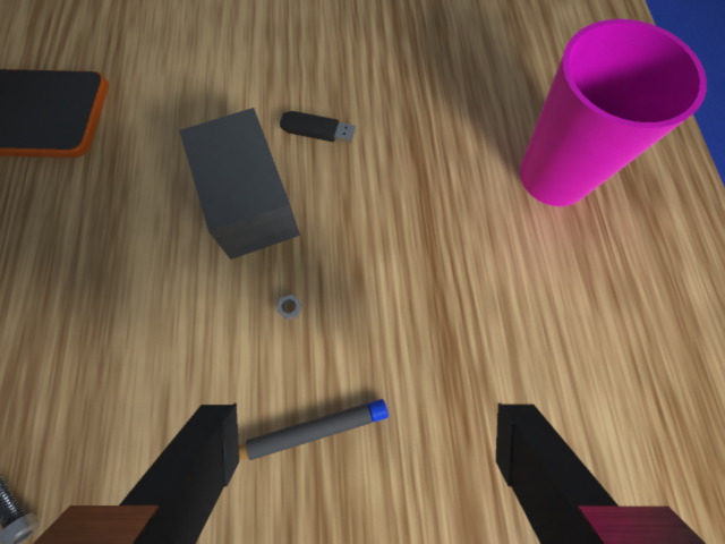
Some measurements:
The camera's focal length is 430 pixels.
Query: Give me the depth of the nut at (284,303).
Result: Close to 0.256 meters.
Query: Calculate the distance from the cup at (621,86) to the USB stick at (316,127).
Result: Straight line: 0.185 meters.
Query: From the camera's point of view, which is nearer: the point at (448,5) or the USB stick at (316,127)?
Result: The USB stick at (316,127) sits closer.
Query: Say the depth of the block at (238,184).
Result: Close to 0.242 meters.
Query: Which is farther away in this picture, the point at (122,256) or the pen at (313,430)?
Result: Farther: the point at (122,256)
